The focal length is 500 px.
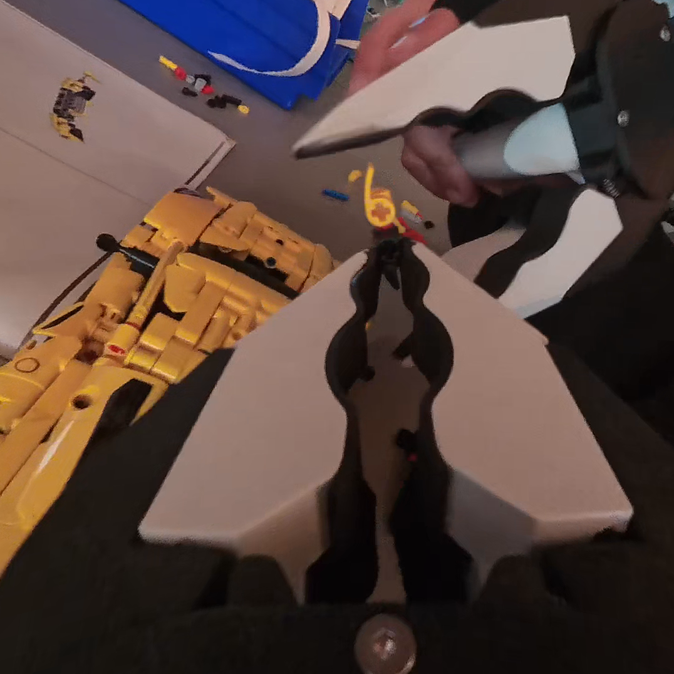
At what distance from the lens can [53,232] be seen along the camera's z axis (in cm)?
25.3

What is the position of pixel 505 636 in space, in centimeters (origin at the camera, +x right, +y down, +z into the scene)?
(1.7, 3.0, 5.2)

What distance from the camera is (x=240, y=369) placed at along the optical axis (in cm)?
9.3

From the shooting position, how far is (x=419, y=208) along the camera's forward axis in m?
0.512

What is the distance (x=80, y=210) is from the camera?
0.273 m

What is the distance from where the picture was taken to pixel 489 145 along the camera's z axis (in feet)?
0.648

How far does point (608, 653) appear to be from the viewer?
4.9 centimetres

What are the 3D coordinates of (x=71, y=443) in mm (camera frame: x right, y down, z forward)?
(-71, 28, 153)

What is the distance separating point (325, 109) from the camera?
1.798ft

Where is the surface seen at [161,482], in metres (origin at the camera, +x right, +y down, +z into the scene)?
(-0.023, 0.019, 0.075)

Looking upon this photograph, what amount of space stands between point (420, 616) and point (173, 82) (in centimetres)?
45.7

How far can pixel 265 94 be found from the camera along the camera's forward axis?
18.99 inches

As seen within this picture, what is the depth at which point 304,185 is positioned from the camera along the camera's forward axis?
422 millimetres
